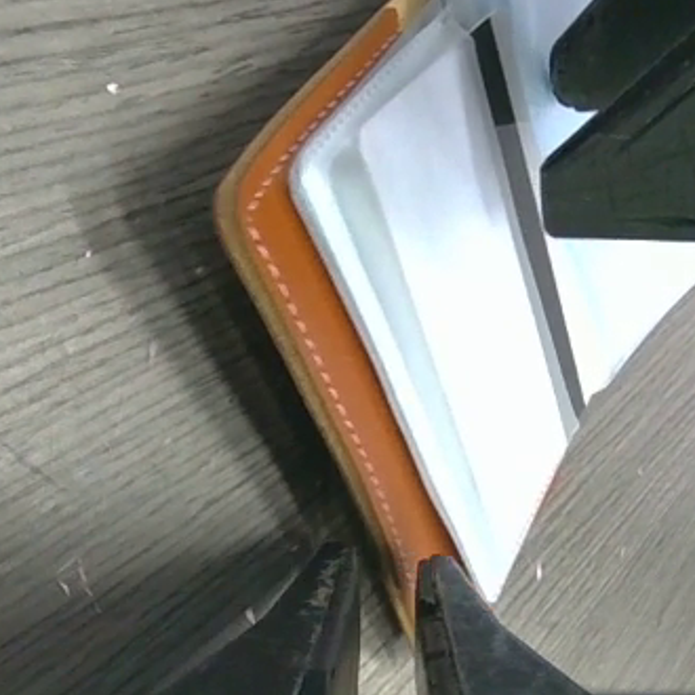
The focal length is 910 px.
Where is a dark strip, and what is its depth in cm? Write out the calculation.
Location: (544, 298)
Opposite edges: (480, 25), (577, 422)
Apparent span = sqrt((577 - 480)^2 + (422 - 25)^2) = 409 px
Real span: about 8.2 cm
Depth = focal length * real span / apparent span = 910 * 8.2 / 409 = 18.2 cm
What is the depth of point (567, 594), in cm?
23.3
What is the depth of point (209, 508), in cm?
13.4
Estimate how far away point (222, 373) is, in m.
0.13
